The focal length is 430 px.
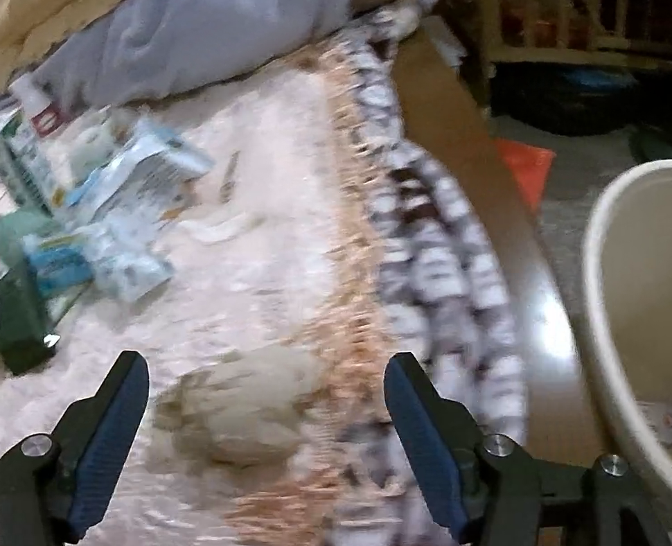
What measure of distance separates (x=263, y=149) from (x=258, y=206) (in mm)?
71

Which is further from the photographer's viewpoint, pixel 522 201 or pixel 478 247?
pixel 522 201

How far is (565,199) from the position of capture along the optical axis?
86.3 cm

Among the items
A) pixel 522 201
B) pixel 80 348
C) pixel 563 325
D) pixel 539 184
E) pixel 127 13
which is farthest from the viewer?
pixel 539 184

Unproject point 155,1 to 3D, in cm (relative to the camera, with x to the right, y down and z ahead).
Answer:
(-16.6, -26.7, 32.8)

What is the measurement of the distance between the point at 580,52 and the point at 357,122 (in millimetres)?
899

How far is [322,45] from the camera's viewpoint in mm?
392

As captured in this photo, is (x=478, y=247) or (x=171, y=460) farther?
(x=478, y=247)

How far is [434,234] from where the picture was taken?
222 millimetres

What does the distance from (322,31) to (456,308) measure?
1.100ft

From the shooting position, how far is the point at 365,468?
0.530ft

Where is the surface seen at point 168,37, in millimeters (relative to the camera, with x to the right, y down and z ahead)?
(-155, -230, 346)

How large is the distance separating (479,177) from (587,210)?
0.735m

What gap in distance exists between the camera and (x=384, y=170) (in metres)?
0.274

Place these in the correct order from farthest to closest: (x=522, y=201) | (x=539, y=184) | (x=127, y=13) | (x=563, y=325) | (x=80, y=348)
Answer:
(x=539, y=184) > (x=127, y=13) > (x=522, y=201) > (x=80, y=348) > (x=563, y=325)

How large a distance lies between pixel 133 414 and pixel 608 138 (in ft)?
4.118

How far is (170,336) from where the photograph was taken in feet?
0.717

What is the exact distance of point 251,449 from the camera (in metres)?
0.143

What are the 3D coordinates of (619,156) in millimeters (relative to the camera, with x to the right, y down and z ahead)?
(764, -284, 917)

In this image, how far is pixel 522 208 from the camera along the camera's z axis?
25.1 centimetres

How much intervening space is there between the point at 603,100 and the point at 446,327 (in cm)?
104.7

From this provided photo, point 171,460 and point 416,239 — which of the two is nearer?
point 171,460

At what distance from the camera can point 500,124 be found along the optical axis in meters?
1.039
